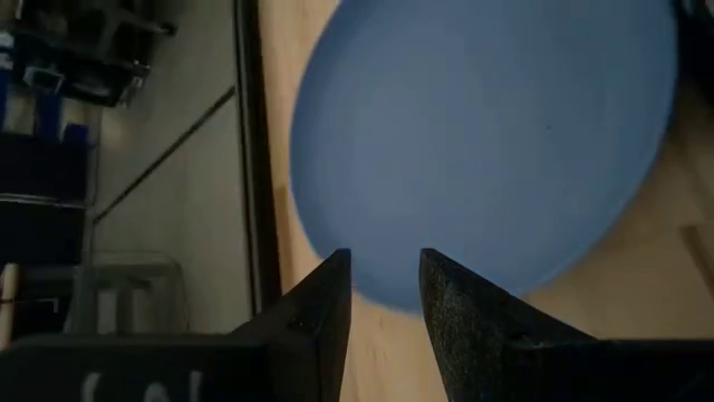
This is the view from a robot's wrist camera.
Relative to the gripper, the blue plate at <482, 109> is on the right.
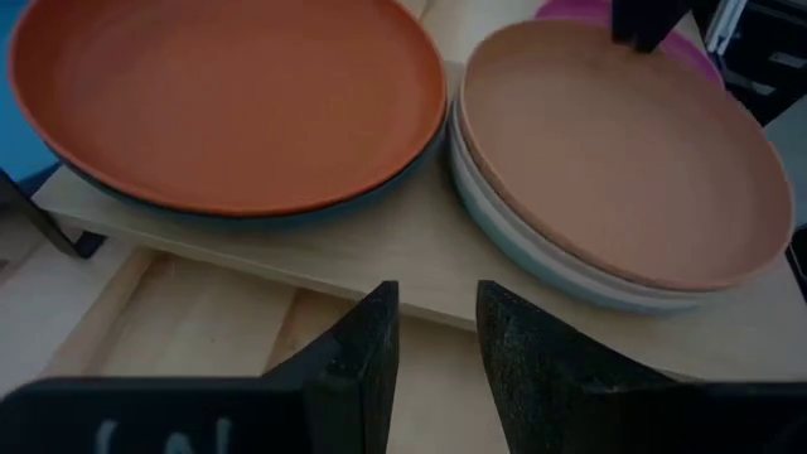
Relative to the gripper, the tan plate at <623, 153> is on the right.
